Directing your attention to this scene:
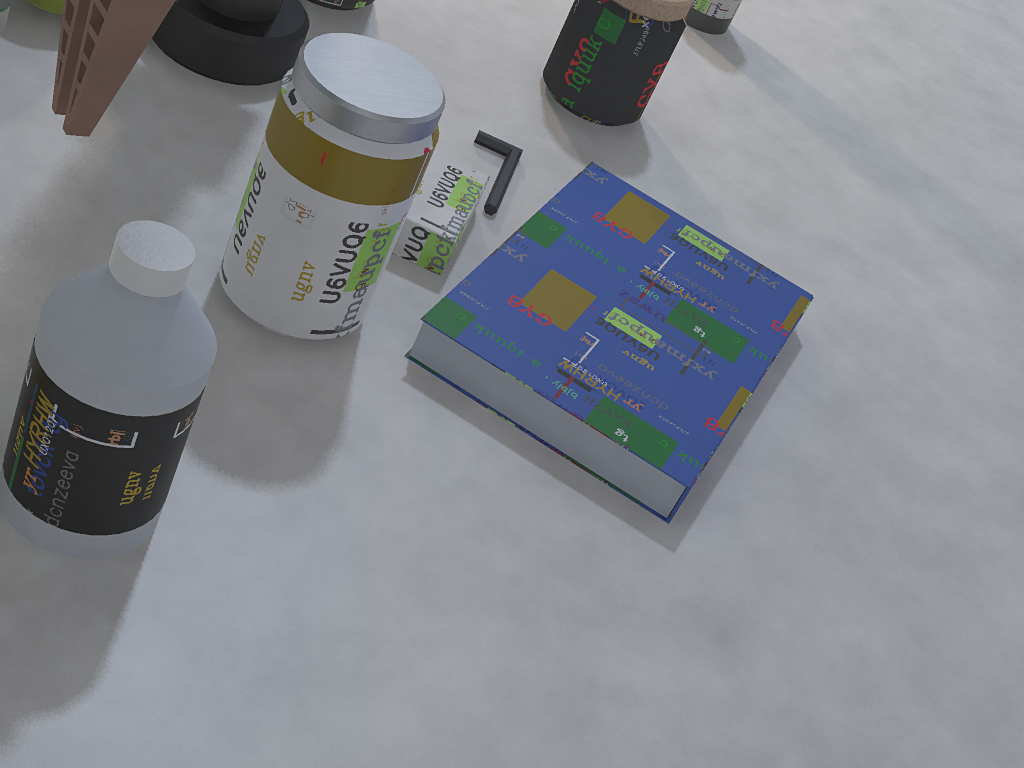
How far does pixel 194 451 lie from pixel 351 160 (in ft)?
0.502

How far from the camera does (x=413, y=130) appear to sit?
0.763m

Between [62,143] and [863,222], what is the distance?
1.879ft

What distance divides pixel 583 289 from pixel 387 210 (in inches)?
6.58

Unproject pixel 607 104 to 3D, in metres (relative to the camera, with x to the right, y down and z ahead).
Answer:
(0.065, -0.191, 1.115)

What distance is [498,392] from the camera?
84.6cm

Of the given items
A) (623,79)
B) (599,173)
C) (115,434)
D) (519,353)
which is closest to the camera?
(115,434)

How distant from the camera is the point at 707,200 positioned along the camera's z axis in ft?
3.636

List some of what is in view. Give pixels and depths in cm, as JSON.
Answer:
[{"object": "book", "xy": [614, 336], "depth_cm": 89.6}, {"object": "hex key", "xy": [505, 169], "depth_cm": 102.4}]

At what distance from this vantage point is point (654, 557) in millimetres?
813

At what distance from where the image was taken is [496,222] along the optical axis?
98.8 cm

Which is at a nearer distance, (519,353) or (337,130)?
(337,130)

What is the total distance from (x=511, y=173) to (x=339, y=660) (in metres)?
0.427

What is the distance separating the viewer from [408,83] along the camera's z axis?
0.782m

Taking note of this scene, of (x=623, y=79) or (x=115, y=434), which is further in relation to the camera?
(x=623, y=79)

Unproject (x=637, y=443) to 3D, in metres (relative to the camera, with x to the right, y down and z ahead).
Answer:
(0.064, 0.030, 0.831)

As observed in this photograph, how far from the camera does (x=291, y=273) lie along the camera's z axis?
80.2 centimetres

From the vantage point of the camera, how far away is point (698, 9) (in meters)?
1.305
